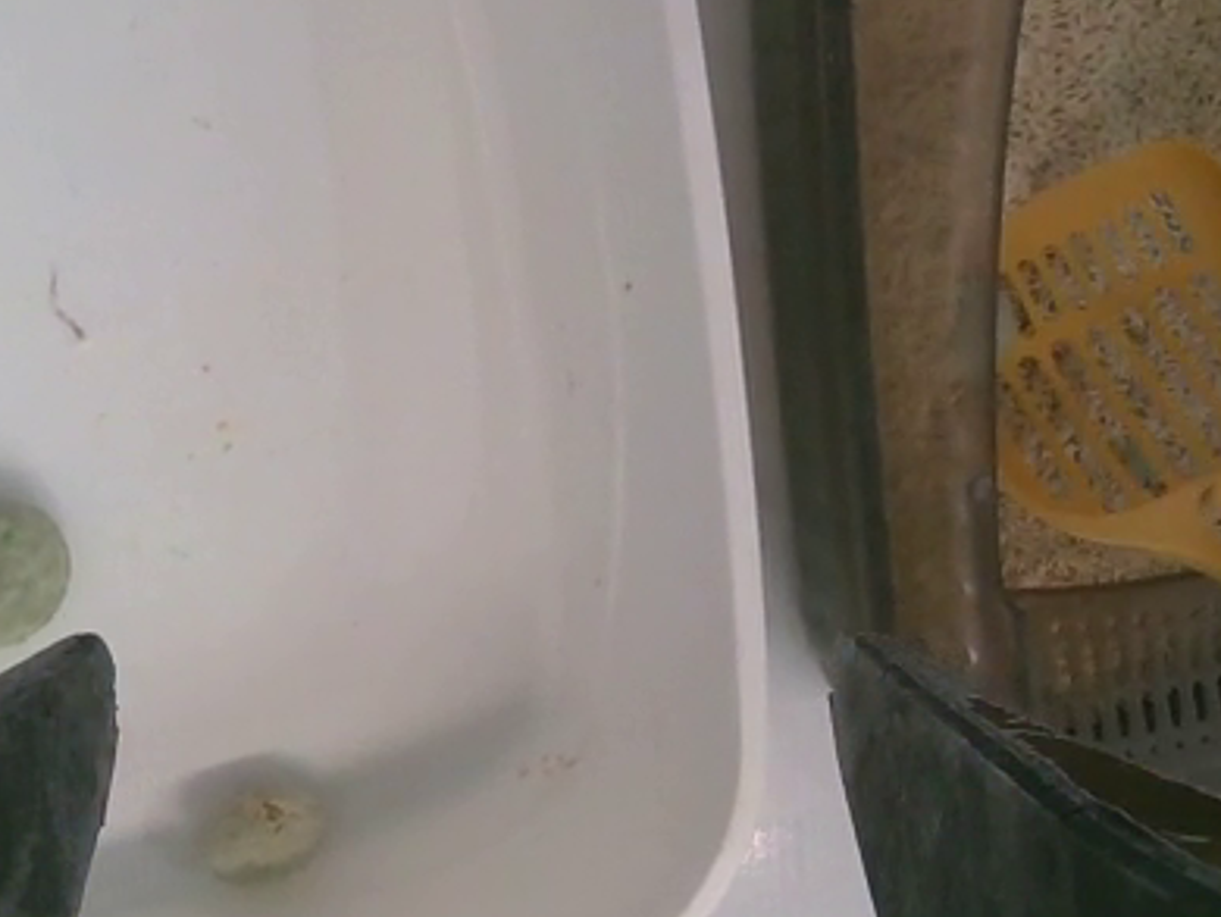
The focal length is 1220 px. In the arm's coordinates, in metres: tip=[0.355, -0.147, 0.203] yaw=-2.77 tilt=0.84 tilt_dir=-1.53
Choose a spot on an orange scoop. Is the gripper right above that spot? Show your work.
Orange scoop: pixel (1169, 358)
Going straight down, the gripper lands at: (243, 527)
Offset right in the picture ≈ 0.251 m
Offset up in the picture ≈ 0.042 m
Picture right, in the arm's axes = (cos(yaw), sin(yaw)) = (cos(-2.77), sin(-2.77)) = (-0.932, -0.363)
Picture up, in the arm's axes = (-sin(yaw), cos(yaw)) = (0.363, -0.932)
Move = offset right * picture right + offset up * picture up = 0.251 * (-0.932, -0.363) + 0.042 * (0.363, -0.932) = (-0.219, -0.130) m
Goal = tip + move = (0.355, -0.147) + (-0.219, -0.130) = (0.136, -0.277) m
Distance to move = sqrt((-0.219)^2 + (-0.130)^2) = 0.255 m
Lined up (within 0.02 m)? 0.255 >= 0.02, so no
